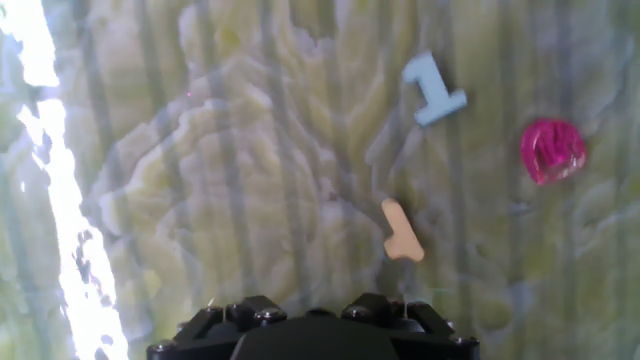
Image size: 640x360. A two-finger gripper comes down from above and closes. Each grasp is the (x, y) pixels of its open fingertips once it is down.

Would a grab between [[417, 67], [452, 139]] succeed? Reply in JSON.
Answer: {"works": false, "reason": "finger_hits_object"}

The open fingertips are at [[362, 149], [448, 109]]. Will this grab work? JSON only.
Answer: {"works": false, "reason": "finger_hits_object"}

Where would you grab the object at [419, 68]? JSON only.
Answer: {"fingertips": [[423, 138], [430, 37]]}

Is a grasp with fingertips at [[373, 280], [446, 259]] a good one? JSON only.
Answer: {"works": false, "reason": "misses"}

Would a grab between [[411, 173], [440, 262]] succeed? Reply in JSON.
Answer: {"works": false, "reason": "slips"}

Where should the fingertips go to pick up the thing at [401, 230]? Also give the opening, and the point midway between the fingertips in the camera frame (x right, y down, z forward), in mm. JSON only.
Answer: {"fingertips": [[366, 244], [422, 216]], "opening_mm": 45, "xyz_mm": [52, 40, 329]}

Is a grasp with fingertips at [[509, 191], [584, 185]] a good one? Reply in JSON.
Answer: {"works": false, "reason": "slips"}

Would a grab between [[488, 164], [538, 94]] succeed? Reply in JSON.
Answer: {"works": false, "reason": "slips"}

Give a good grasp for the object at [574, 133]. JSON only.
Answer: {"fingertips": [[528, 195], [561, 105]]}

